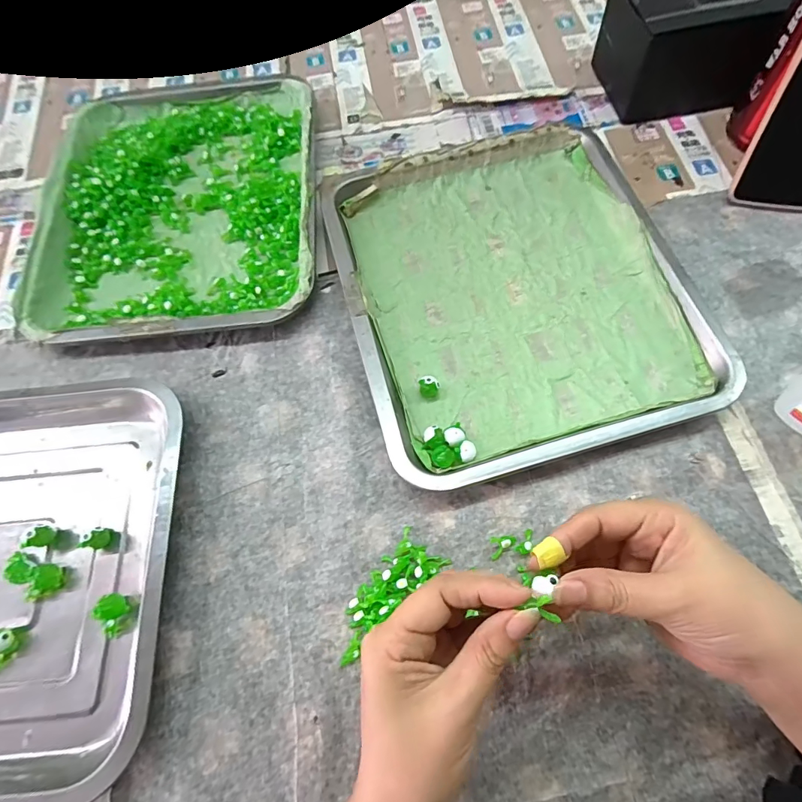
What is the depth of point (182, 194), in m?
0.39
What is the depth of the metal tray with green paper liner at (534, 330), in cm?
35.3
